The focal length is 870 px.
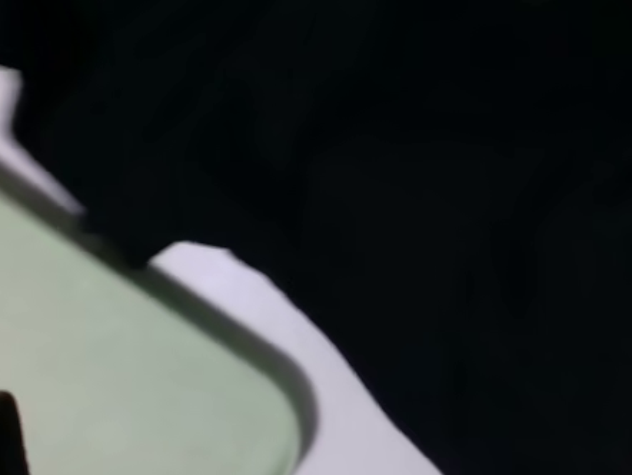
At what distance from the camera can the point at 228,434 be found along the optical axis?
379mm

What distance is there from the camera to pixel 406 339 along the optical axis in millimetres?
344

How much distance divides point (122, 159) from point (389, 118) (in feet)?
0.339

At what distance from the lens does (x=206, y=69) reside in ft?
1.084

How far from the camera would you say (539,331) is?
34.0cm

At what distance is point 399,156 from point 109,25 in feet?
0.394

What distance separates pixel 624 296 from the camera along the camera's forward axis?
0.334m

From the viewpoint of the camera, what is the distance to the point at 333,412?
37.0 centimetres

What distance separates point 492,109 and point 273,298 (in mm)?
118

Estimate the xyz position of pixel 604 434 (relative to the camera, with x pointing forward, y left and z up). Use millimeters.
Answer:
(347, -114, -78)

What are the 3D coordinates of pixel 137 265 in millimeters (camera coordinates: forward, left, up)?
(368, 75, -12)

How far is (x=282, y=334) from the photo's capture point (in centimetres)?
36.6

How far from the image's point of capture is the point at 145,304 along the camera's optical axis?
37.3 centimetres

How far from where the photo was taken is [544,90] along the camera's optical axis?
320 mm

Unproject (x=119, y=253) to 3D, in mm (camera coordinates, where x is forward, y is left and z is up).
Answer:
(366, 82, -7)

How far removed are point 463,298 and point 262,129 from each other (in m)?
0.102

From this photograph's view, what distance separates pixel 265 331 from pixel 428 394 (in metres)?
0.072

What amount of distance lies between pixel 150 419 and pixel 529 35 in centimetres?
22.4
